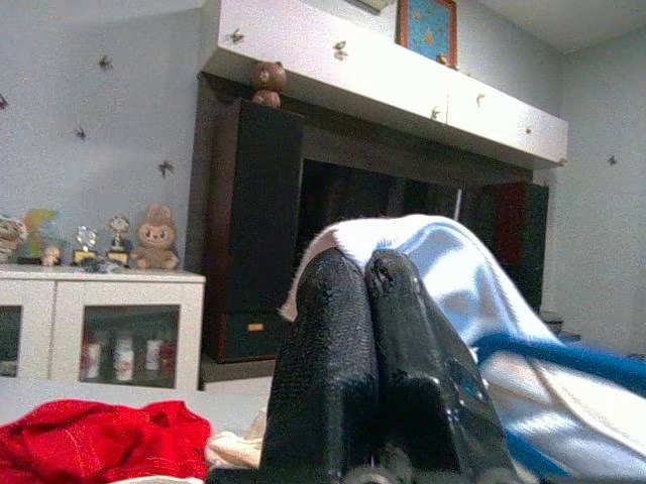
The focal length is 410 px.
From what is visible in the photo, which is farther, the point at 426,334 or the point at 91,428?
the point at 91,428

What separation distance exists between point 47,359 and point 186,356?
324 millimetres

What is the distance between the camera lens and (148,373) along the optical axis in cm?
116.4

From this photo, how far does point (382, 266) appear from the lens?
3.19 inches

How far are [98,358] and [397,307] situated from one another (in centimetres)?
124.1

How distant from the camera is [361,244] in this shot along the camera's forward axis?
9.4cm

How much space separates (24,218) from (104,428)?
1.019m

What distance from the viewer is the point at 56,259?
46.46 inches

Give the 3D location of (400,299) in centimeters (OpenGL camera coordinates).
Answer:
(1.3, -1.0, -7.2)

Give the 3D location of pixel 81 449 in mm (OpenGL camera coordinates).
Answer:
(-251, -214, -421)

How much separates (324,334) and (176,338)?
1.192m

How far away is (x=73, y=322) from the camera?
1010 millimetres

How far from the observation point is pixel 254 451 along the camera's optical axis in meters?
0.479

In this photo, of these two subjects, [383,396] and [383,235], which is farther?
[383,235]

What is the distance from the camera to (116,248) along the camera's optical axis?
51.91 inches

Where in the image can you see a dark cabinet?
(252, 233)

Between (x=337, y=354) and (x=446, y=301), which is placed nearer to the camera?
(x=337, y=354)

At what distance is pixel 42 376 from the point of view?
0.973m
